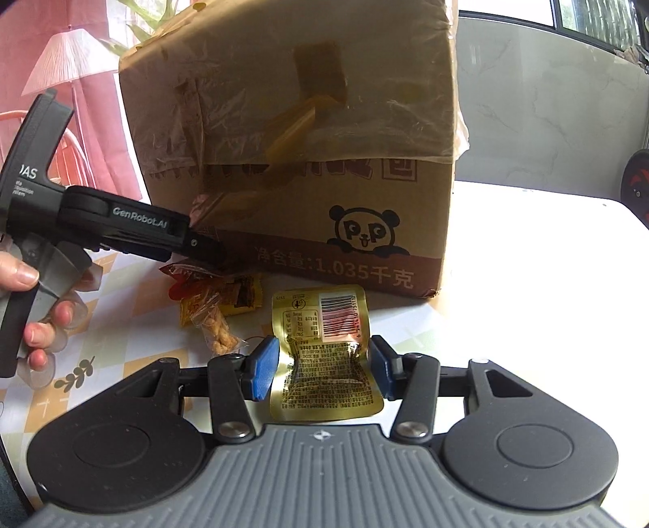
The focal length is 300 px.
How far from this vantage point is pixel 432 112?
0.442 feet

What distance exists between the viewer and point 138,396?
2.72 inches

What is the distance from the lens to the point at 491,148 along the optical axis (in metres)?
1.24

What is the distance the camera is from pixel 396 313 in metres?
0.20

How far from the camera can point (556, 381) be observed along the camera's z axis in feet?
0.42

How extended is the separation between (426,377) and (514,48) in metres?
1.59

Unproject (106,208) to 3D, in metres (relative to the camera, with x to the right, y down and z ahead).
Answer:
(-0.124, -0.034, 0.140)

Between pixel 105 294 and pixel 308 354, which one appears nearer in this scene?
pixel 308 354

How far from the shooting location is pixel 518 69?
0.96 metres

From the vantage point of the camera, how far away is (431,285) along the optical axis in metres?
0.20

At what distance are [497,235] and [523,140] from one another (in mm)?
1355

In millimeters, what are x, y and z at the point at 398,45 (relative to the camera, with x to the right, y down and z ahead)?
(39, -112, 119)

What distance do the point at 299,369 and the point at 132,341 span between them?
15.3 cm

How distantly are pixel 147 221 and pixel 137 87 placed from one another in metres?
0.16

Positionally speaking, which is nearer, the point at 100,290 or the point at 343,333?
the point at 343,333

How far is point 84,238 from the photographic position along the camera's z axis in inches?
6.02

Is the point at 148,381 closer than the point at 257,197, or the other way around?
the point at 148,381
